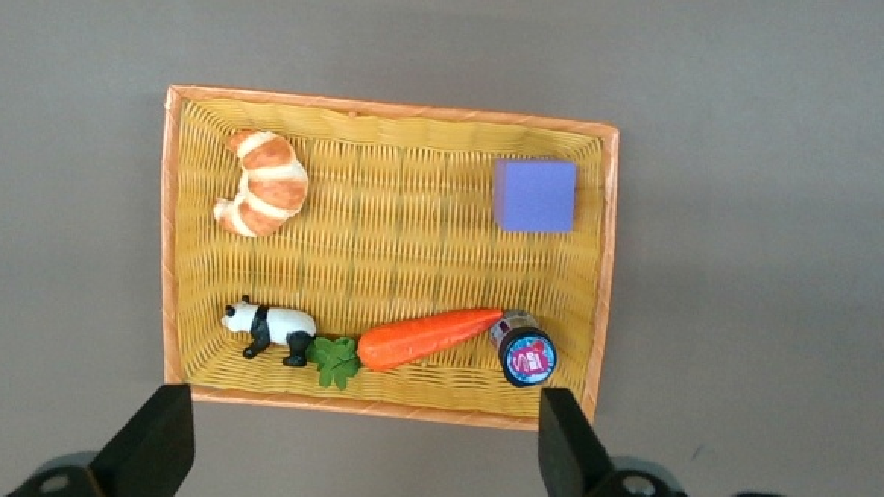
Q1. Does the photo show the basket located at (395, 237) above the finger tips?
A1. Yes

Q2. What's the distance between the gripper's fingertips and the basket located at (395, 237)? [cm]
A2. Around 41.3 cm

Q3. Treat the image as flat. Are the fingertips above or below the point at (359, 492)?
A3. Above

